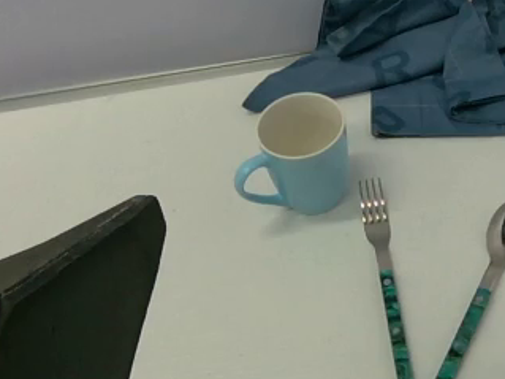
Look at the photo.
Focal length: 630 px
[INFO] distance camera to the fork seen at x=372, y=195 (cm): 62.7
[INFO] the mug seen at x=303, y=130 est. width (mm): 83
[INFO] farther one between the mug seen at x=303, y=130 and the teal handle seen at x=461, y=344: mug
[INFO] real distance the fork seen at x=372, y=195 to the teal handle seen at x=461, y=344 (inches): 6.9
